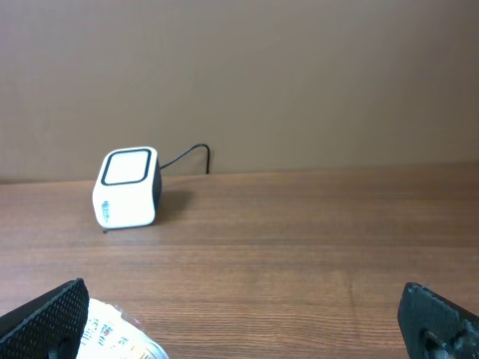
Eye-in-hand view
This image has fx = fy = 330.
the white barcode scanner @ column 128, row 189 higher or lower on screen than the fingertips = higher
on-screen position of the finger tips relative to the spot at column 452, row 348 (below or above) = above
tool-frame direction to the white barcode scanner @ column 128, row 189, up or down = down
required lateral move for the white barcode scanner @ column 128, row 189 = left
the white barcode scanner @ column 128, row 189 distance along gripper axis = 0.349 metres
